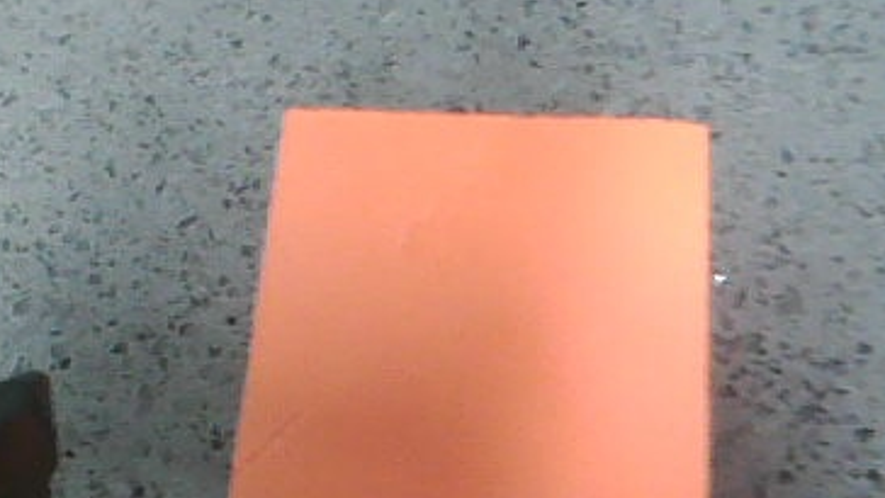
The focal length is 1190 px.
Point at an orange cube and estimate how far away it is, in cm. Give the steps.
Position in the image: (475, 404)
Opposite edges: (255, 326), (705, 372)
Size in pixels = sqrt((705 - 255)^2 + (372 - 326)^2) = 452 px
Actual size ≈ 5.9 cm
Depth = focal length * actual size / size in pixels = 1190 * 5.9 / 452 = 15.5 cm
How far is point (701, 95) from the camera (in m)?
0.225
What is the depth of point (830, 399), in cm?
20.4
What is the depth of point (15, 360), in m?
0.225
